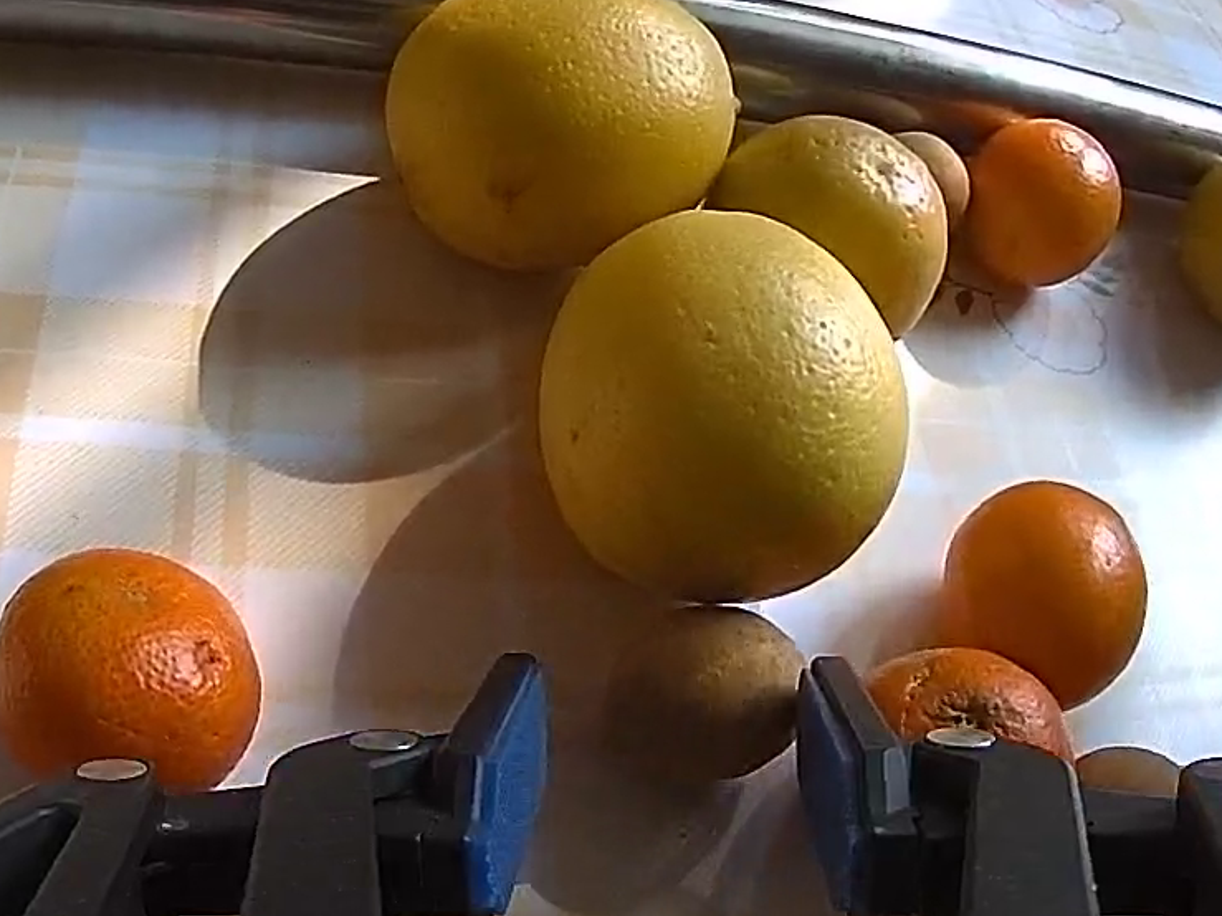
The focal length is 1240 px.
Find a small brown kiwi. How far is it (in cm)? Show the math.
Position in the image: (703, 695)
Endpoints: (689, 782), (717, 607)
Apparent size = √((717 − 689)² + (782 − 607)²) = 177 px
Actual size ≈ 2.6 cm
Distance = focal length × actual size / apparent size = 1240 × 2.6 / 177 = 18.2 cm
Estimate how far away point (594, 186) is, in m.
0.196
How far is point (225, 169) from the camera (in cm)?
21.5
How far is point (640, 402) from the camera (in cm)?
16.1
